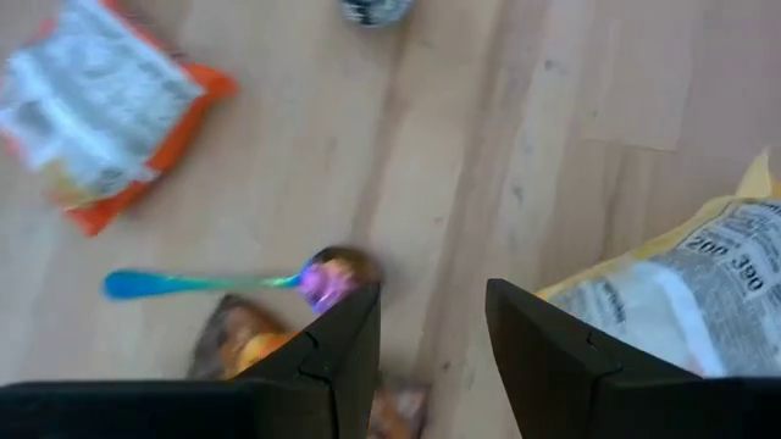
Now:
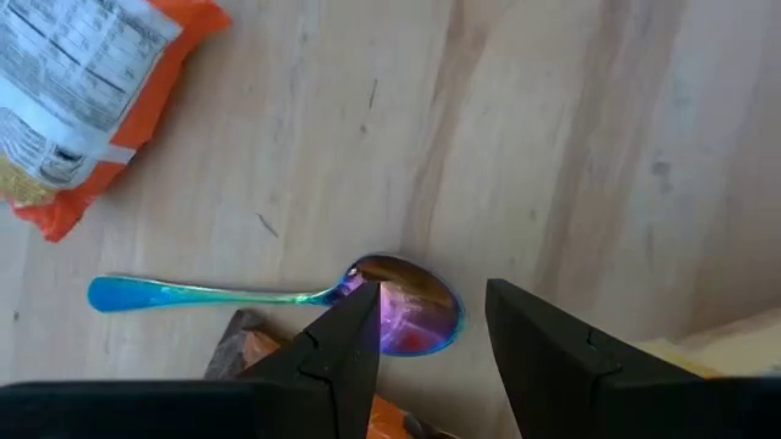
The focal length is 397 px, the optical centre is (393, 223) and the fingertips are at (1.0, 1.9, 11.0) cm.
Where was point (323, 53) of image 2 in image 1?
[301, 111]
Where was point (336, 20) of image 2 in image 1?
[310, 91]
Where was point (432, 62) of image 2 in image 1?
[373, 120]
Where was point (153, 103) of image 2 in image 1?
[176, 140]
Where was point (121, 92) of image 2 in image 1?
[155, 131]
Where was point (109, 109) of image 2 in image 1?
[145, 143]
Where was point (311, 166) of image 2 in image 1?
[287, 187]
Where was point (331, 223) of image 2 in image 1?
[299, 227]
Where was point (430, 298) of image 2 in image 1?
[367, 276]
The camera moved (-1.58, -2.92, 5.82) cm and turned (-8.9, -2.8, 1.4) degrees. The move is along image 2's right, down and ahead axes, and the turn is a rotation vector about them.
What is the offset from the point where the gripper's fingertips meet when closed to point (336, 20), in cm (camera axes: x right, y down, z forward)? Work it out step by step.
Same point in image 1: (310, 91)
Lens distortion: small
With the camera's turn undone = (310, 91) rotated by (8.9, 2.8, -1.4) degrees = (321, 22)
Shift in x = 321 − 336 = -15 px
Pixels from centre = 321 − 393 = -72 px
Depth = (focal length × move right − pixels from centre × move ahead) ÷ shift = (397 × (-1.58) − (-72) × 5.82) ÷ (-15) = (-627.26 − (-419.04)) ÷ (-15) = -208.22 ÷ (-15) = 13.9 cm
Right of the camera = (x − centre x) × depth ÷ focal length = (336 − 393) × 13.9 ÷ 397 = -2.0 cm
Down from the camera = (y − centre y) × depth ÷ focal length = (20 − 223) × 13.9 ÷ 397 = -7.1 cm
From the fingertips = (right, down, depth) − fingertips = (-2.0, -7.1, 13.9) − (1.0, 1.9, 11.0) = (-3.0, -9.0, 2.9) cm
Between the fingers? no
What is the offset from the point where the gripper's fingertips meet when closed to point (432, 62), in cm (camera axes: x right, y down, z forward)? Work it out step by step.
Same point in image 1: (373, 120)
Lens distortion: small
With the camera's turn undone = (373, 120) rotated by (8.9, 2.8, -1.4) degrees = (388, 51)
Shift in x = 388 − 432 = -44 px
Pixels from centre = 388 − 393 = -5 px
Depth = (focal length × move right − pixels from centre × move ahead) ÷ shift = (397 × (-1.58) − (-5) × 5.82) ÷ (-44) = (-627.26 − (-29.1)) ÷ (-44) = -598.16 ÷ (-44) = 13.6 cm
Right of the camera = (x − centre x) × depth ÷ focal length = (432 − 393) × 13.6 ÷ 397 = 1.3 cm
Down from the camera = (y − centre y) × depth ÷ focal length = (62 − 223) × 13.6 ÷ 397 = -5.5 cm
From the fingertips = (right, down, depth) − fingertips = (1.3, -5.5, 13.6) − (1.0, 1.9, 11.0) = (0.3, -7.4, 2.6) cm
Between the fingers? no
